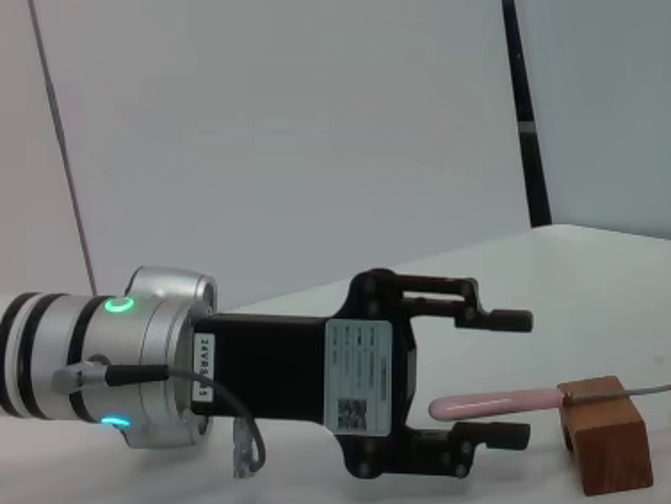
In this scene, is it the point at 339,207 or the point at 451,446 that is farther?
the point at 339,207

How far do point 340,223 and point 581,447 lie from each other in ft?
1.68

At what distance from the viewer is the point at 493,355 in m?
0.66

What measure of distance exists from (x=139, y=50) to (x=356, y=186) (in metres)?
0.21

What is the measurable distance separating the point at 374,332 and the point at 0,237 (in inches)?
18.29

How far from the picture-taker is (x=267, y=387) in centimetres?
47.7

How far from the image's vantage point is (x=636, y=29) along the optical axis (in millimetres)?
837

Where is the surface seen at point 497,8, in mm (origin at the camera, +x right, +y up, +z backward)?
(146, 221, -958)

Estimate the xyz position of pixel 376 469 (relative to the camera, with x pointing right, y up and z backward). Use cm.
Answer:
(1.8, -9.4, -47.6)

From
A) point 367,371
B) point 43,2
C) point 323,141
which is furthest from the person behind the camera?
point 323,141

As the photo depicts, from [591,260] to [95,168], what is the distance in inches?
15.59

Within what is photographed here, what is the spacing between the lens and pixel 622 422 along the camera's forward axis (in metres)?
0.44

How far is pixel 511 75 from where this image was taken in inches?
38.48

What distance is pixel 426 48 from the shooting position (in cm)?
93.9

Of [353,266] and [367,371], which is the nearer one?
[367,371]

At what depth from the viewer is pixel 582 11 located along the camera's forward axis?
2.925 feet

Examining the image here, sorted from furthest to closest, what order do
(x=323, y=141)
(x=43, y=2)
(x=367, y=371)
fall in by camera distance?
(x=323, y=141), (x=43, y=2), (x=367, y=371)

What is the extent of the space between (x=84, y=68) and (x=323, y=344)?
0.45 m

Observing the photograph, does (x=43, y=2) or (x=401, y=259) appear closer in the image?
(x=43, y=2)

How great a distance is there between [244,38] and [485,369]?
0.38 metres

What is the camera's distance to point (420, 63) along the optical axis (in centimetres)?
94.0

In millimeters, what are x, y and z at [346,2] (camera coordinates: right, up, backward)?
(9, 211, -905)

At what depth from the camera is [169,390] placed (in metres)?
0.49
